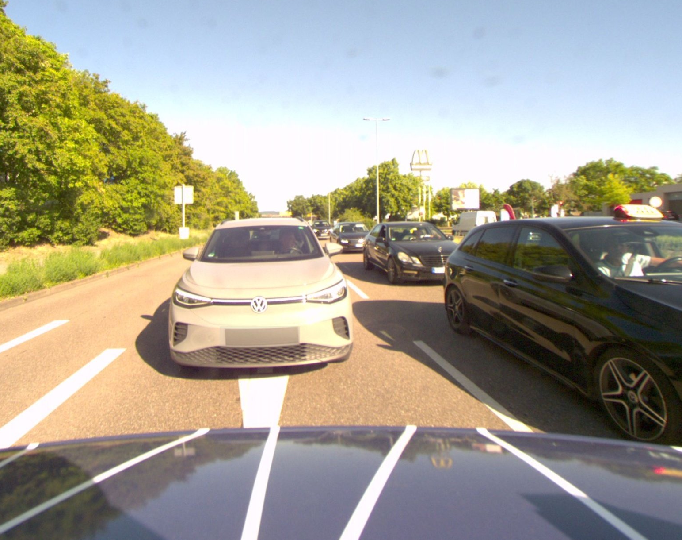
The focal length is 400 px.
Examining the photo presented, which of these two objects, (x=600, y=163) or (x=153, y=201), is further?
(x=600, y=163)

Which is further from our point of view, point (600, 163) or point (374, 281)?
point (600, 163)

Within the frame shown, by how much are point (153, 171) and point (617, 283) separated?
28.7 m

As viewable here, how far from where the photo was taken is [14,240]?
14.4 metres

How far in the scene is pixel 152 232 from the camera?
3367cm

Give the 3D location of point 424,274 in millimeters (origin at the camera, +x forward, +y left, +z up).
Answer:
(9274, -1703, -47)

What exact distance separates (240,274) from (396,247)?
20.7 feet

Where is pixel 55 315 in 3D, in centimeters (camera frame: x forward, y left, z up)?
(726, 568, -93)

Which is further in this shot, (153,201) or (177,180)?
(177,180)

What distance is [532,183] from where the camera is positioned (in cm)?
6778

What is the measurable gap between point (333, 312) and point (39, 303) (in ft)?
25.9

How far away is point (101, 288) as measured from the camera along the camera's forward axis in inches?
410

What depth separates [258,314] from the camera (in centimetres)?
361

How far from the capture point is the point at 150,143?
1080 inches

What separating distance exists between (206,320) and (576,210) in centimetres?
7710

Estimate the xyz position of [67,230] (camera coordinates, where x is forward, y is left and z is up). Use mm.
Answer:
(17311, 13199, 1823)

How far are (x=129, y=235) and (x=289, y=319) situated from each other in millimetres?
28802

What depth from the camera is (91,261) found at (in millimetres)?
10816

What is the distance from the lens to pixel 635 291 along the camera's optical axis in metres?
4.64

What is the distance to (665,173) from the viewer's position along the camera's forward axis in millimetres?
70391

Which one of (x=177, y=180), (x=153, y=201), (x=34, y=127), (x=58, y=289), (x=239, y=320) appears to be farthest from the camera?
(x=177, y=180)

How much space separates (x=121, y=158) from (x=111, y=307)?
2103cm

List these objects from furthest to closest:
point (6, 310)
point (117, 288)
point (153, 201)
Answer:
point (153, 201)
point (117, 288)
point (6, 310)
